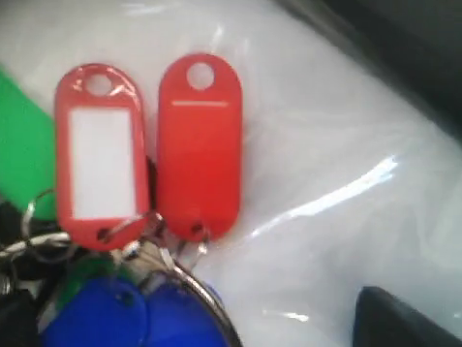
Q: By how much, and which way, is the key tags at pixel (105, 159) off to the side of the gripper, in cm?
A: left by 2.0 centimetres
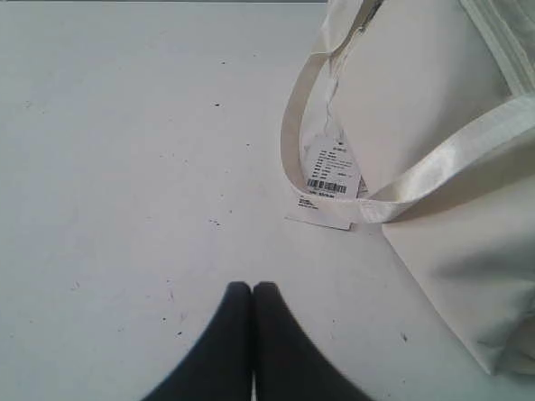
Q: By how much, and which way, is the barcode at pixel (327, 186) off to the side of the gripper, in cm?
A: right by 6.5 centimetres
